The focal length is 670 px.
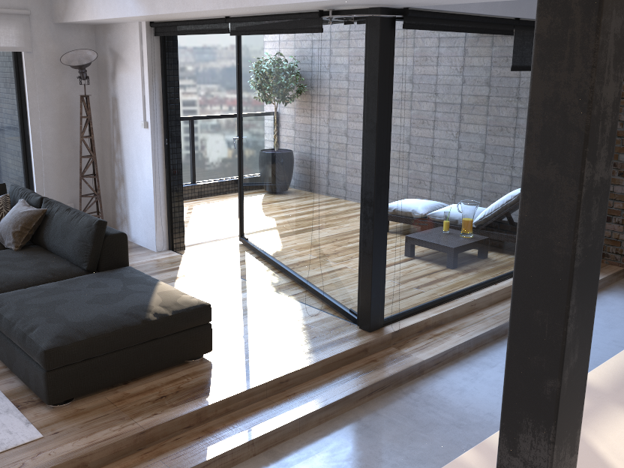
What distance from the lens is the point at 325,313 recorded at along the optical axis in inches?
186

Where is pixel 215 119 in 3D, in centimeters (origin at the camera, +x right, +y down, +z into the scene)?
(-128, -152, 883)

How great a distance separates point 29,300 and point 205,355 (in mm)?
1070

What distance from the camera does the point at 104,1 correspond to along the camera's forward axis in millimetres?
5306

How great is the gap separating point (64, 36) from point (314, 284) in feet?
11.1

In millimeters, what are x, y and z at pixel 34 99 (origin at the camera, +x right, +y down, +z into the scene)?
(-2563, -1242, 6115)

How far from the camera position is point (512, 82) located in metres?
5.06

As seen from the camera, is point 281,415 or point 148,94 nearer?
point 281,415

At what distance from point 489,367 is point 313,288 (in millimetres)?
1461

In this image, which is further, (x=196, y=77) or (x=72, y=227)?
(x=196, y=77)

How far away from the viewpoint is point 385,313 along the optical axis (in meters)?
4.54

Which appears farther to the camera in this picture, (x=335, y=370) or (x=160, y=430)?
(x=335, y=370)

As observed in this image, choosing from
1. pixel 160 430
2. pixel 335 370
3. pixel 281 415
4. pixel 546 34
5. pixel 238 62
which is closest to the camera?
pixel 546 34

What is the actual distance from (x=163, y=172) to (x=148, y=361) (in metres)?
2.71

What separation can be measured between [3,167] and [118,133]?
1.08 meters

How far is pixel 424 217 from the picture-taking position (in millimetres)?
4631

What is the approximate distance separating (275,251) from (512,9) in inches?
107

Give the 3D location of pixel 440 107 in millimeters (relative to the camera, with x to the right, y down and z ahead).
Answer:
(875, -860, 4512)

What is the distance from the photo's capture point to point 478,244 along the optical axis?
17.0 ft

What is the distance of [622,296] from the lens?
5.73 meters

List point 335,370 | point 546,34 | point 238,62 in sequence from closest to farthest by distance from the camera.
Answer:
1. point 546,34
2. point 335,370
3. point 238,62

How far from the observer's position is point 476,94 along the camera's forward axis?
15.6 ft

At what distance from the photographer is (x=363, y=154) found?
4216mm
